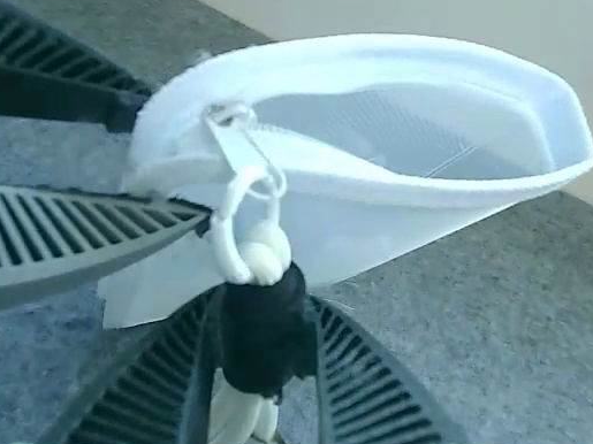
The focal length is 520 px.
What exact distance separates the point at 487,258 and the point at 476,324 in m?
0.068

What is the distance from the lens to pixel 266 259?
105mm

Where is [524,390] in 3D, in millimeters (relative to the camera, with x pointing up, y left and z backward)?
(-105, -142, -329)

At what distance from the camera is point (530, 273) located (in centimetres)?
40.3

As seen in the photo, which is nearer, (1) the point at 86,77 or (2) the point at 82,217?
(2) the point at 82,217

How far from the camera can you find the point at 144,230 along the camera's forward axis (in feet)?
0.380

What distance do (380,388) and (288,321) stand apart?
0.027m

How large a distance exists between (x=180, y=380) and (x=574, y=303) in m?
0.381

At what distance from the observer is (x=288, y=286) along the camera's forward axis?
10.8cm

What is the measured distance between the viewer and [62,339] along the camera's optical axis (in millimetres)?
266

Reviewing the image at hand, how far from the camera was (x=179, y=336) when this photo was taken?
102mm

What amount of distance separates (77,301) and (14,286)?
20.2 centimetres

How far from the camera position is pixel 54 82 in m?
0.121

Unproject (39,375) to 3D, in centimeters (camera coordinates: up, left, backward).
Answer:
(-7.3, 12.3, -25.1)

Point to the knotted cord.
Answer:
(260, 254)

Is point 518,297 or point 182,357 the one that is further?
point 518,297

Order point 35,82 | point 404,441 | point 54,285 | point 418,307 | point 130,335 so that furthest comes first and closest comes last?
point 418,307, point 130,335, point 35,82, point 54,285, point 404,441

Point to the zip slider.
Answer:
(227, 134)

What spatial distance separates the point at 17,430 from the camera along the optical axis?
233mm
